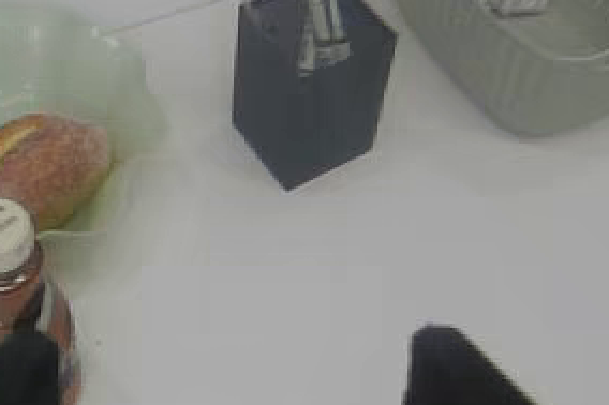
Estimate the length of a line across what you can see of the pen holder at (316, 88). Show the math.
Actual span ≈ 9.5 cm
Opposite edges: (234, 79), (384, 89)
Span in pixels = sqrt((384 - 234)^2 + (89 - 79)^2) = 150 px
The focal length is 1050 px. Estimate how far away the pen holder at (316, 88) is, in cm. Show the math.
Distance from the camera = focal length * actual span / span in pixels = 1050 * 9.5 / 150 = 66.5 cm
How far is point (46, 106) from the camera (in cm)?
71.3
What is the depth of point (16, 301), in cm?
48.1
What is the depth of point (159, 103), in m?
0.732
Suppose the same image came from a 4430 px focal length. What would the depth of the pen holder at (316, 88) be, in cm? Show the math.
Distance from the camera = focal length * actual span / span in pixels = 4430 * 9.5 / 150 = 280.6 cm
